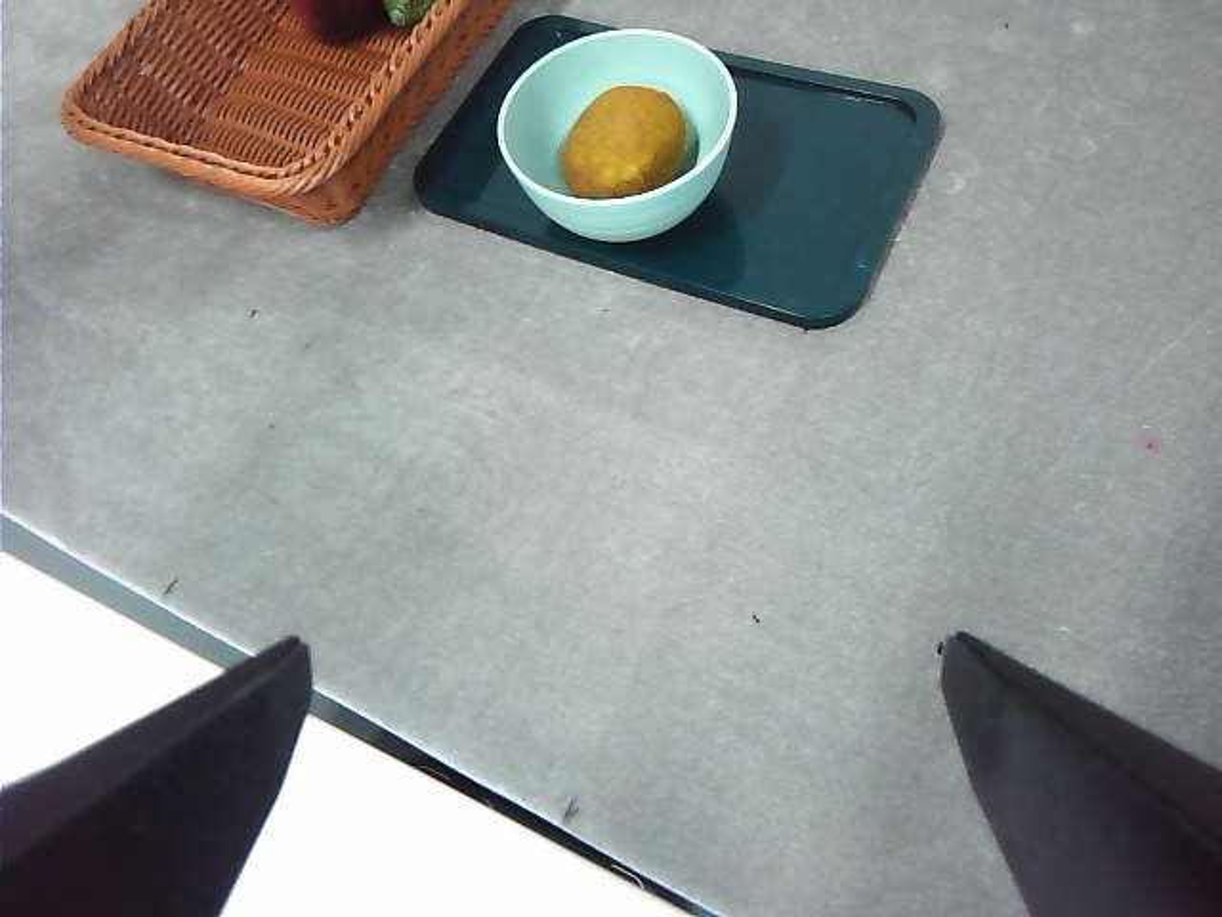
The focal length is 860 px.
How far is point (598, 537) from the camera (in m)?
0.391
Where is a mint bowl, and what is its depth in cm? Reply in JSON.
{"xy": [531, 170], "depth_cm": 44.3}
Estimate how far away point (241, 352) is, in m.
0.465
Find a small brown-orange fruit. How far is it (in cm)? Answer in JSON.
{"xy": [627, 142], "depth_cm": 43.4}
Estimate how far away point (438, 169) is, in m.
0.505
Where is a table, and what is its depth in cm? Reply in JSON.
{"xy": [575, 518], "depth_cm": 39.6}
